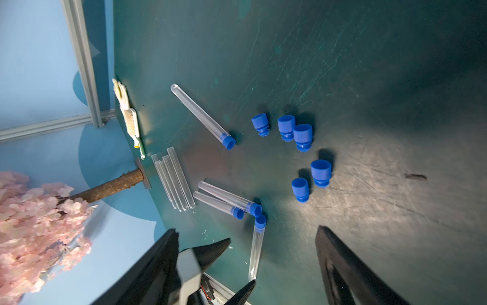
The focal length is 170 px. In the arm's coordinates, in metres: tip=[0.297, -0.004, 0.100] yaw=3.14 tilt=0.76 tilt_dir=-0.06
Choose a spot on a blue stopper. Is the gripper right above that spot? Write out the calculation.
Blue stopper: pixel (300, 185)
Going straight down, the gripper lands at: (309, 175)
Error right in the image ≈ -0.008 m
Error up in the image ≈ -0.016 m
Image right, in the arm's axes = (cos(yaw), sin(yaw)) = (cos(3.14), sin(3.14)) = (-1.000, 0.002)
Image up, in the arm's axes = (-sin(yaw), cos(yaw)) = (-0.002, -1.000)
Move = error right × image right + error up × image up = -0.008 × (-1.000, 0.002) + (-0.016) × (-0.002, -1.000) = (0.008, 0.016) m
New position = tip + move = (0.297, -0.004) + (0.008, 0.016) = (0.305, 0.012) m
Distance to move = √(0.008² + 0.016²) = 0.018 m
Lined up (within 0.02 m)? 0.018 < 0.02, so yes
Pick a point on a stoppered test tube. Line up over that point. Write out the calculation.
Stoppered test tube: pixel (220, 134)
Going straight down, the gripper lands at: (309, 175)
Error right in the image ≈ -0.129 m
Error up in the image ≈ 0.000 m
Image right, in the arm's axes = (cos(yaw), sin(yaw)) = (cos(3.14), sin(3.14)) = (-1.000, 0.002)
Image up, in the arm's axes = (-sin(yaw), cos(yaw)) = (-0.002, -1.000)
Move = error right × image right + error up × image up = -0.129 × (-1.000, 0.002) + 0.000 × (-0.002, -1.000) = (0.129, 0.000) m
New position = tip + move = (0.297, -0.004) + (0.129, 0.000) = (0.426, -0.004) m
Distance to move = √(0.129² + 0.000²) = 0.129 m
Already lined up (within 0.02 m)? 0.129 ≥ 0.02, so no
